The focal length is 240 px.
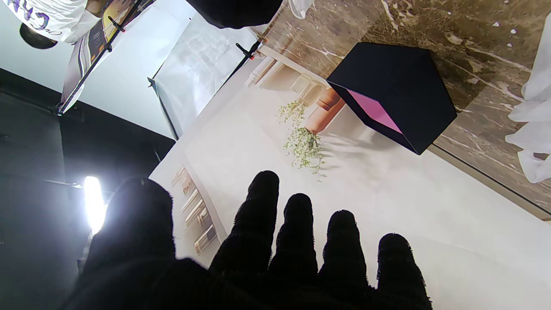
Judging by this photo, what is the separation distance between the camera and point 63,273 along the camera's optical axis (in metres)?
1.739

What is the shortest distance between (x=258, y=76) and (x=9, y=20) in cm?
258.5

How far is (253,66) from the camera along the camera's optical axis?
1.167m

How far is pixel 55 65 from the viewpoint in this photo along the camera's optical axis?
92.24 inches

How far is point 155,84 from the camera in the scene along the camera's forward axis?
2.615 meters

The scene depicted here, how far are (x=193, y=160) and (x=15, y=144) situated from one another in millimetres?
2156

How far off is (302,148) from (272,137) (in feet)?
0.513

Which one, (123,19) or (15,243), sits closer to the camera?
(123,19)

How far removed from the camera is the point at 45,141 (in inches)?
90.74

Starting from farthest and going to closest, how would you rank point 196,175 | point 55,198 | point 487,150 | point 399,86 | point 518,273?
1. point 55,198
2. point 196,175
3. point 518,273
4. point 487,150
5. point 399,86

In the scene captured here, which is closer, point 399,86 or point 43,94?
point 399,86

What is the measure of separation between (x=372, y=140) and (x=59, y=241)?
8.037ft

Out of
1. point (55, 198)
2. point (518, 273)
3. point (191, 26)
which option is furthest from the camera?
point (191, 26)

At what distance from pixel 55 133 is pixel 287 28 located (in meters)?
3.001

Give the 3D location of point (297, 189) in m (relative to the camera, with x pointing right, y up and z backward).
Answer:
(0.061, -0.097, -0.757)

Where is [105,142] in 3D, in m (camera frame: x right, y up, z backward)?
(-2.036, 0.189, -2.735)

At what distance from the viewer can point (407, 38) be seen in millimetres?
265

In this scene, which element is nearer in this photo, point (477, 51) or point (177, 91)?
point (477, 51)

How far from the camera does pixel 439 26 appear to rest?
0.703 feet

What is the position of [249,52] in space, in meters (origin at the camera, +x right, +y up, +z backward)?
(-0.153, 0.546, -1.203)

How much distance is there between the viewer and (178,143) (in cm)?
136.7

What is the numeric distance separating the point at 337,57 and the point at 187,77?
209.5 centimetres

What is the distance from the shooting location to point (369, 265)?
56.0cm
